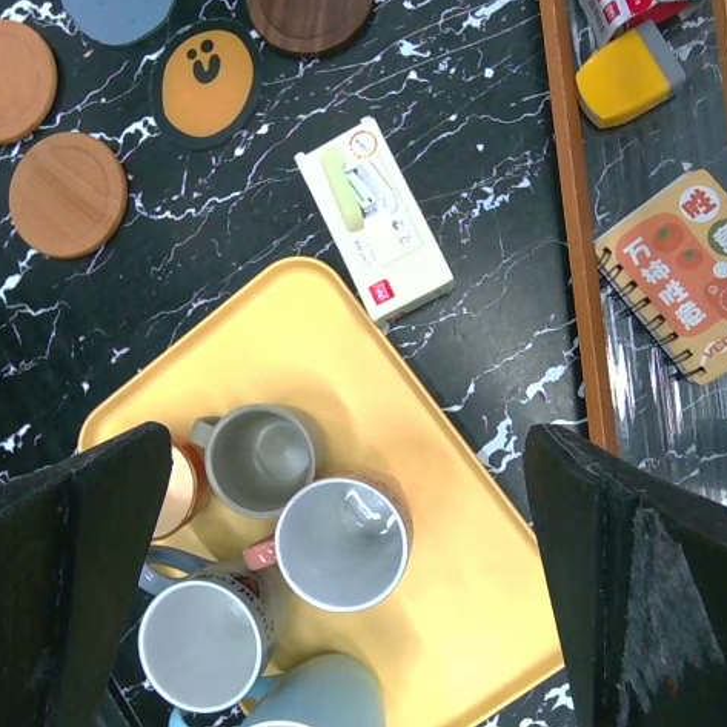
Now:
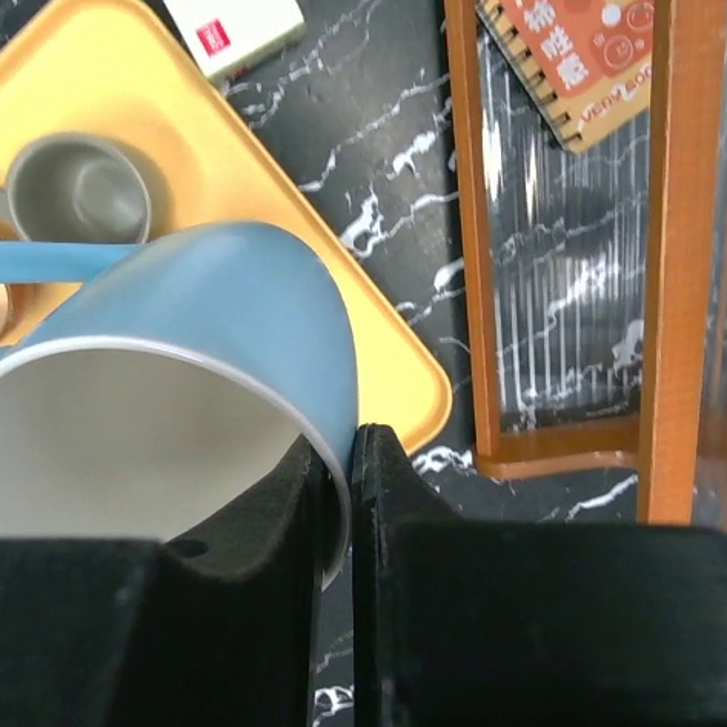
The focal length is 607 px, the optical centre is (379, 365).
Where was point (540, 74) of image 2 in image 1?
[660, 318]
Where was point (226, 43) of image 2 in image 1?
[391, 296]
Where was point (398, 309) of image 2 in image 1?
[531, 526]
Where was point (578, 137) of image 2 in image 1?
[702, 370]
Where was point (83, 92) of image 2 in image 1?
[276, 331]
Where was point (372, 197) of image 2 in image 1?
[507, 420]
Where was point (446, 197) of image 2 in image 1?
[576, 422]
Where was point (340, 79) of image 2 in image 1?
[481, 322]
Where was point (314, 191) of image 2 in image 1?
[455, 412]
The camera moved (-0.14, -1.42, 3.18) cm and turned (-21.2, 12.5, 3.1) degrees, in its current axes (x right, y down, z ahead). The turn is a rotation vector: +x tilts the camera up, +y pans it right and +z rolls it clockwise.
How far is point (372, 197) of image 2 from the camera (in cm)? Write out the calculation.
Same point in image 1: (507, 420)
Lens distortion: small
Without the rotation = (507, 420) rotated by (21.2, -12.5, -3.1) degrees = (370, 188)
Shift in y = 188 - 197 = -9 px, too small to triangulate
Depth ~ 34.2 cm
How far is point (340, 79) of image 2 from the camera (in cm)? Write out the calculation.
Same point in image 1: (481, 322)
Lens distortion: small
Without the rotation = (481, 322) rotated by (21.2, -12.5, -3.1) degrees = (340, 78)
Shift in y = 78 - 79 = -1 px, too small to triangulate
Depth ~ 32.0 cm
